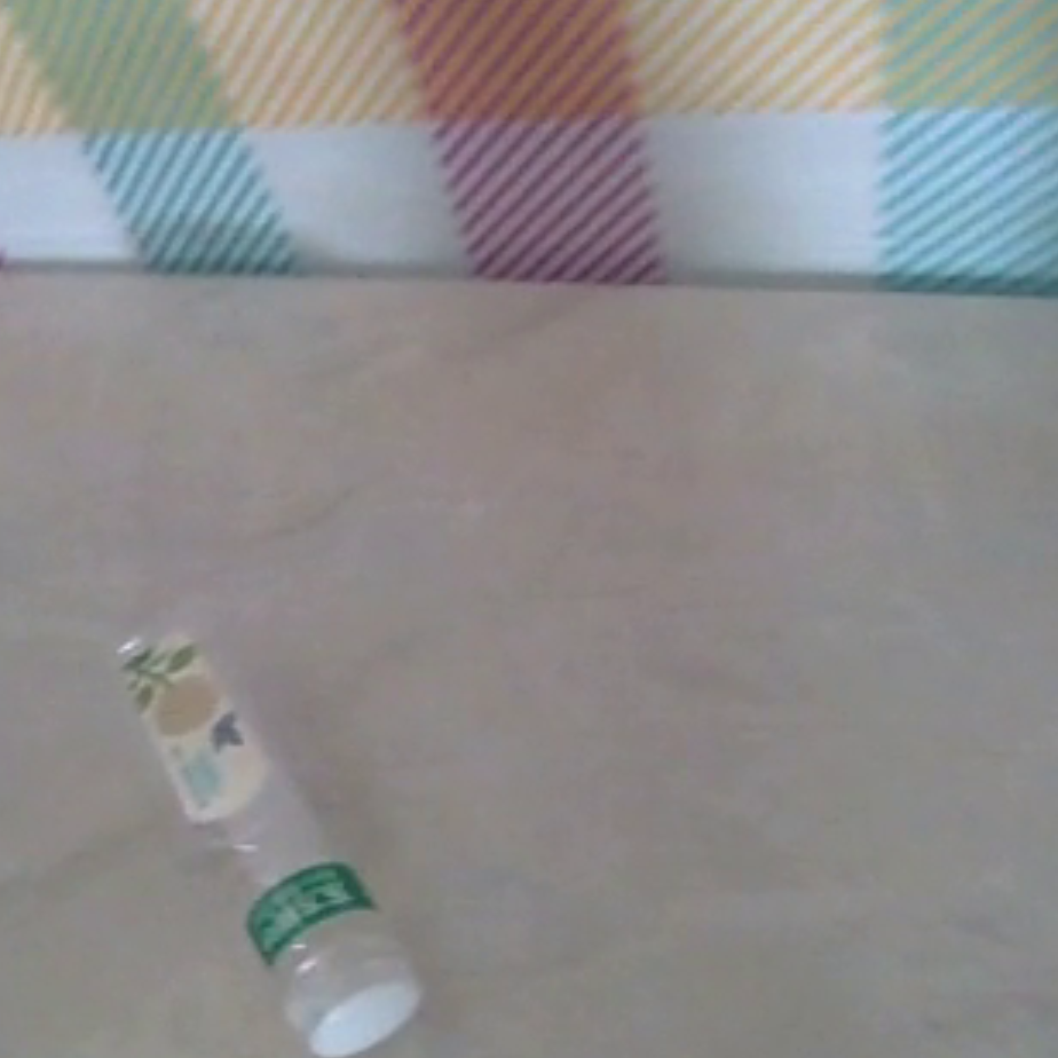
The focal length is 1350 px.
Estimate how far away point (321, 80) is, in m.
0.546
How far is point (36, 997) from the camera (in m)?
0.482
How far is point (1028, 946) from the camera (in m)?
0.395
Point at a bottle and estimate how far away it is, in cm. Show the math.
Location: (269, 846)
Edge pixels: (169, 633), (377, 1044)
Apparent span = √((377 − 169)² + (1044 − 633)²) = 461 px
Real span ≈ 15.6 cm
Distance from the camera = focal length × real span / apparent span = 1350 × 15.6 / 461 = 45.7 cm
